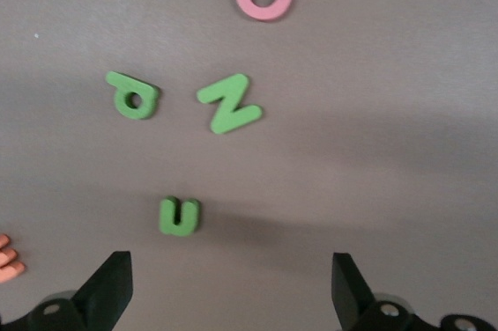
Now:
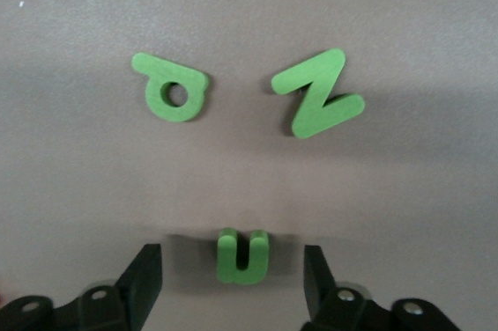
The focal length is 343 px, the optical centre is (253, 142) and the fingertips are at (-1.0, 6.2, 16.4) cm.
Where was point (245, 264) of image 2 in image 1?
[180, 220]
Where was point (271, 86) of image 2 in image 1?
[197, 97]
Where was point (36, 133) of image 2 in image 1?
[42, 123]
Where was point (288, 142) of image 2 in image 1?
[211, 135]
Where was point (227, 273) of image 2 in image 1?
[167, 227]
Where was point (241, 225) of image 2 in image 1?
[178, 193]
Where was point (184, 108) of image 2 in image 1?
[140, 110]
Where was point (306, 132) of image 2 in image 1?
[220, 129]
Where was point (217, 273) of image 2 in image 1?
[160, 226]
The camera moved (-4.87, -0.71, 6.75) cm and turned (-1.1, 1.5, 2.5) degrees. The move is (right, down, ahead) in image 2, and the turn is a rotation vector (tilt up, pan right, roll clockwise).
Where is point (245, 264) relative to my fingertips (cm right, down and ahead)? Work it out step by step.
In image 1: (180, 220)
Lens distortion: small
Corrected for the turn = (180, 220) rotated by (1.1, -1.5, -2.5) degrees = (174, 217)
Parallax in x = 174 - 245 = -71 px
Pixels from centre = 174 - 253 = -79 px
Depth = (focal length · move right - pixels from centre · move ahead) / parallax = (343 · (-4.87) - (-79) · 6.75) / (-71) = (-1670.41 - (-533.25)) / (-71) = -1137.16 / (-71) = 16.0 cm
Right of the camera = (x - centre x) · depth / focal length = (245 - 253) · 16.0 / 343 = -0.4 cm
Down from the camera = (y - centre y) · depth / focal length = (264 - 142) · 16.0 / 343 = 5.7 cm
From the fingertips = (right, down, depth) - fingertips = (-0.4, 5.7, 16.0) - (-1.0, 6.2, 16.4) = (0.6, -0.5, -0.4) cm
Between the fingers? yes
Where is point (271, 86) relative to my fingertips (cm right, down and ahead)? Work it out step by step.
In image 1: (197, 97)
Lens distortion: small
Corrected for the turn = (197, 97) rotated by (1.1, -1.5, -2.5) degrees = (186, 93)
Parallax in x = 186 - 271 = -85 px
Pixels from centre = 186 - 253 = -67 px
Depth = (focal length · move right - pixels from centre · move ahead) / parallax = (343 · (-4.87) - (-67) · 6.75) / (-85) = (-1670.41 - (-452.25)) / (-85) = -1218.16 / (-85) = 14.3 cm
Right of the camera = (x - centre x) · depth / focal length = (271 - 253) · 14.3 / 343 = 0.8 cm
Down from the camera = (y - centre y) · depth / focal length = (86 - 142) · 14.3 / 343 = -2.3 cm
From the fingertips = (right, down, depth) - fingertips = (0.8, -2.3, 14.3) - (-1.0, 6.2, 16.4) = (1.8, -8.5, -2.1) cm
Between the fingers? no
